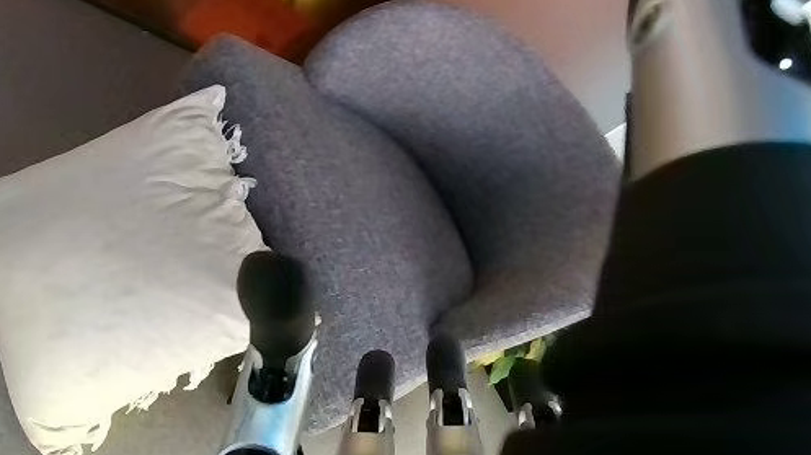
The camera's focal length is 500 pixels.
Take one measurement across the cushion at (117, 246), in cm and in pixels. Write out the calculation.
True span: about 34.5 cm
Edge pixels: (75, 149), (178, 385)
Span in the image = sqrt((178 - 75)^2 + (385 - 149)^2) = 257 px
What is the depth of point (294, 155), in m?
0.748
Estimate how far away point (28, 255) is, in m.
0.623
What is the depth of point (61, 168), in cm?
66.6
